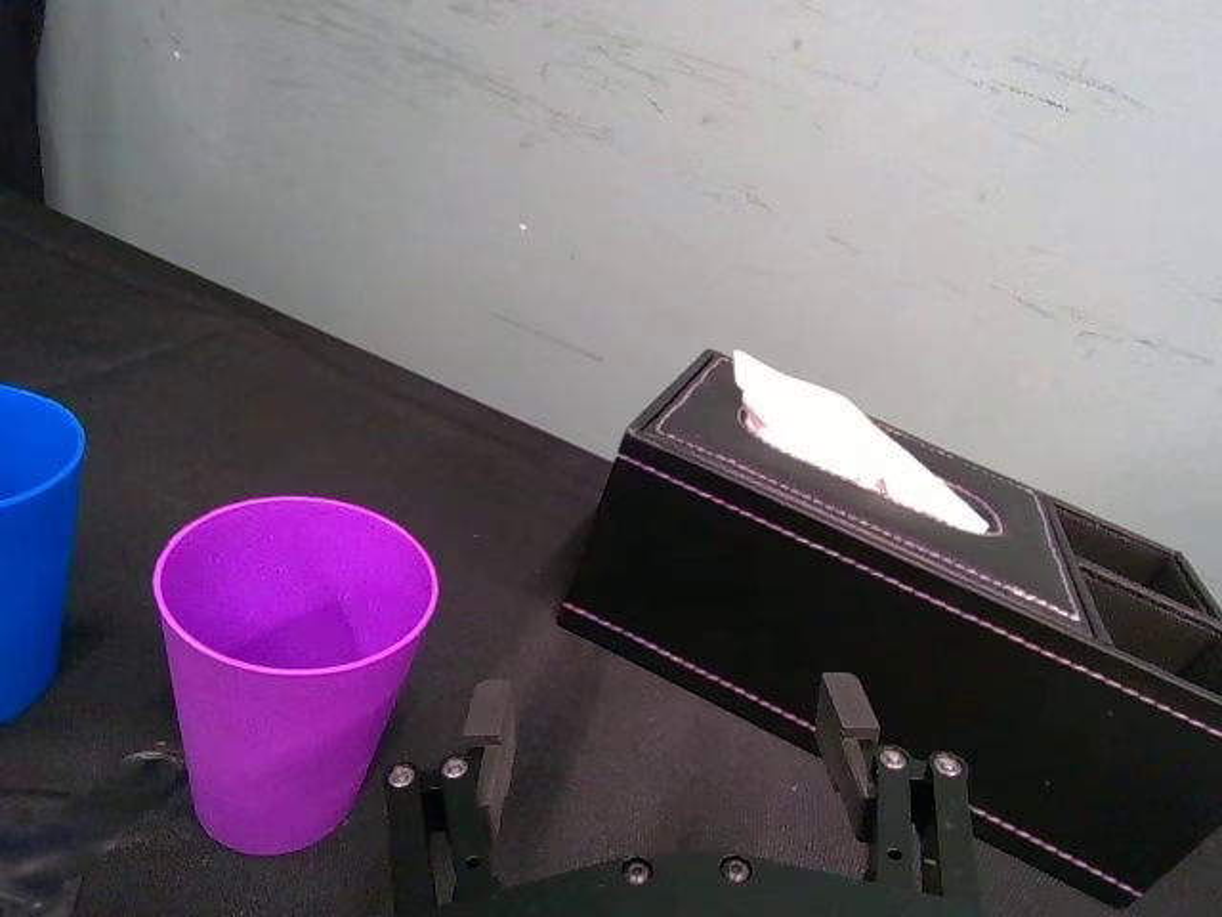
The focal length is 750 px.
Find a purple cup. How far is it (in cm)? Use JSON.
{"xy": [298, 600], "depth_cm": 21.7}
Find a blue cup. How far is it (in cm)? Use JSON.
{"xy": [41, 430], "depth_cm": 20.6}
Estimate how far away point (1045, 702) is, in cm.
25.3
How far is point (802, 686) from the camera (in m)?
0.28
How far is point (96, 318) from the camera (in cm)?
40.7
